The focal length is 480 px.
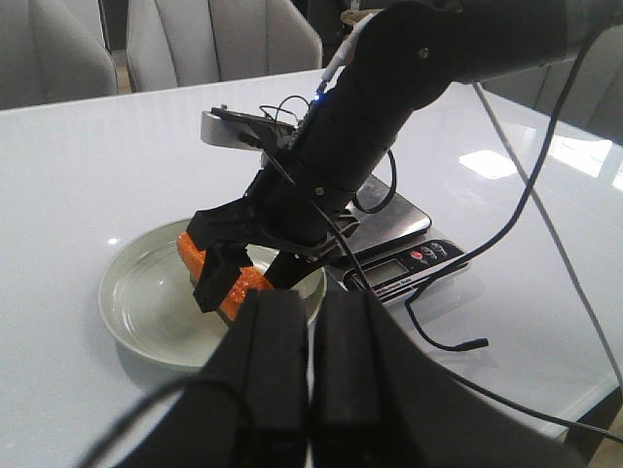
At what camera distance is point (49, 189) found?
59.5 cm

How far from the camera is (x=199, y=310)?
0.42 meters

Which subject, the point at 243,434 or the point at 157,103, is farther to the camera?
the point at 157,103

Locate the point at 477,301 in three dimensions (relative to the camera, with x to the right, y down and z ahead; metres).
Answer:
(0.163, 0.088, 0.473)

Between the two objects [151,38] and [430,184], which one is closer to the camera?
[430,184]

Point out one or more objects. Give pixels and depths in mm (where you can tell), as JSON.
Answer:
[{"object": "plate", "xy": [145, 303], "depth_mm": 423}, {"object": "corn", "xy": [238, 292]}]

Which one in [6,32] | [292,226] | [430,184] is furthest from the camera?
[6,32]

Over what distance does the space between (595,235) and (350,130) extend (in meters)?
0.44

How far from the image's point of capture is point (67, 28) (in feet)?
3.19

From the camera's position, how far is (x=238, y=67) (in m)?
1.24

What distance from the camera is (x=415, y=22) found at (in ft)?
0.85

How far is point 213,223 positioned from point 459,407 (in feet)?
0.87

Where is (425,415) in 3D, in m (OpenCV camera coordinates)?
(0.016, 0.028, 0.067)

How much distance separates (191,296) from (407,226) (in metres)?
0.23

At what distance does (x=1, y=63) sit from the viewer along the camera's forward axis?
0.97 metres

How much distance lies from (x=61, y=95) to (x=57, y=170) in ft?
1.50

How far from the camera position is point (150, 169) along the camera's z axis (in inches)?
25.65

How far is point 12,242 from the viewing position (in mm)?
504
